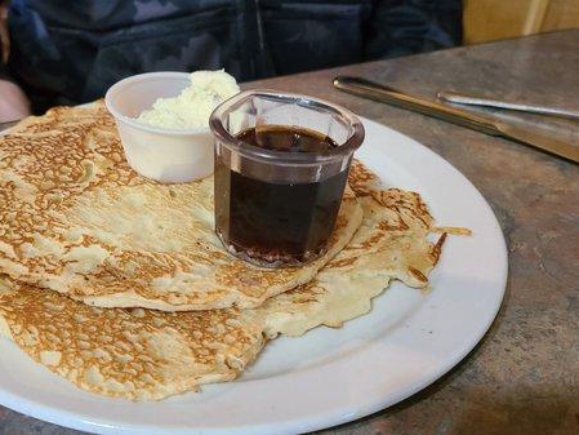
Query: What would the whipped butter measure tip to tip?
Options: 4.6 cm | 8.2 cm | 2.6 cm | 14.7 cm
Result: 4.6 cm
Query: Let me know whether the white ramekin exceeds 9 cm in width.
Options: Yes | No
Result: No
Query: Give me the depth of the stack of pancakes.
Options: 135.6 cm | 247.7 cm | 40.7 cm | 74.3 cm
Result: 40.7 cm
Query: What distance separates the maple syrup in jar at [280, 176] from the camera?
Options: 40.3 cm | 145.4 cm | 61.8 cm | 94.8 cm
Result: 40.3 cm
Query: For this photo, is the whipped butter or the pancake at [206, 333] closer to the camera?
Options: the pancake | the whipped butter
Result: the pancake
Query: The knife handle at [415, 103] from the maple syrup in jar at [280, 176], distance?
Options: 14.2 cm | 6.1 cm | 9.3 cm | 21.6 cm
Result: 21.6 cm
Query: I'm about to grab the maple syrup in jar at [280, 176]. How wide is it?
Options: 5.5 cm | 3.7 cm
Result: 5.5 cm
